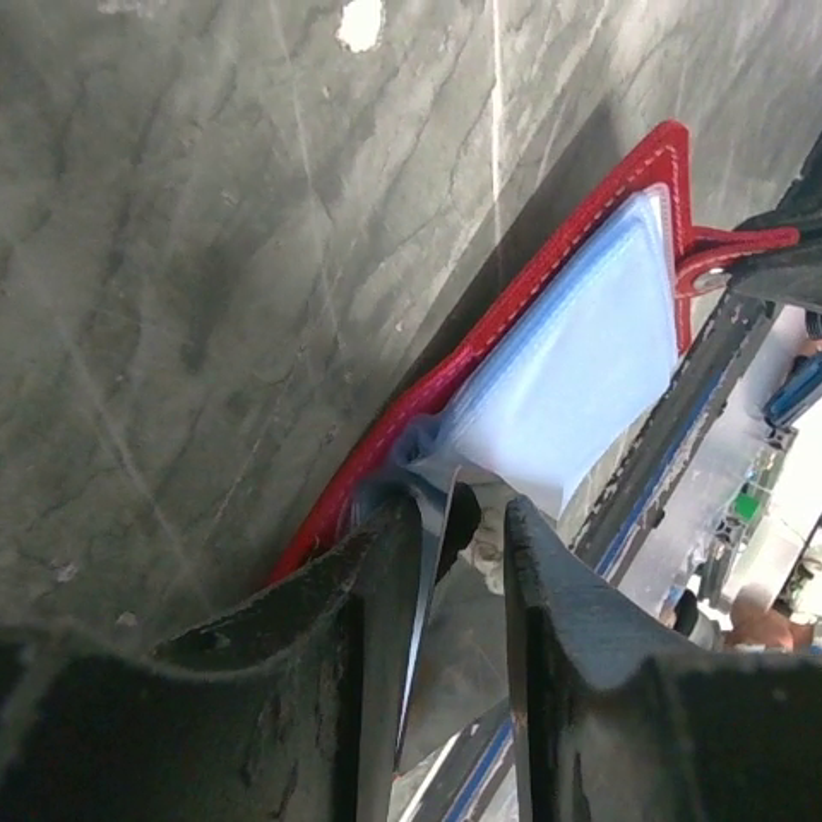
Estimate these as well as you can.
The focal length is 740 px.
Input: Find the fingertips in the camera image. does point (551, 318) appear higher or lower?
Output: higher
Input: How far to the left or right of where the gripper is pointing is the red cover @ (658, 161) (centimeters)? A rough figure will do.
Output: right: 4cm
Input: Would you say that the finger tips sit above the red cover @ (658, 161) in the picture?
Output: no
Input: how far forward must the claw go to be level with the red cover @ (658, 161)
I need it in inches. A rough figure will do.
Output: around 2in
